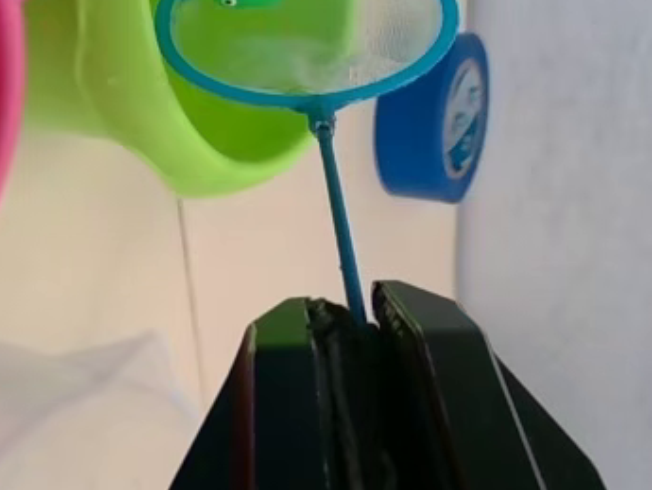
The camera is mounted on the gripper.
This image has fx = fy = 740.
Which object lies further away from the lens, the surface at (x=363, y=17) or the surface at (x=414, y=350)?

the surface at (x=363, y=17)

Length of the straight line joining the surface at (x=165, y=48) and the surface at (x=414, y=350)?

5.5 in

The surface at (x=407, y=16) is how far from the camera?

7.5 in

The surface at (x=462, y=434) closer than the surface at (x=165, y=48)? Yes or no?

yes

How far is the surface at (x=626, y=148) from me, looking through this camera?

26.4 in

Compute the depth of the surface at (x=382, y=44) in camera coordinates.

7.4 in

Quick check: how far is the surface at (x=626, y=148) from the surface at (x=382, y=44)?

21.5 in

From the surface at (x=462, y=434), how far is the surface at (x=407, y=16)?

5.9 in

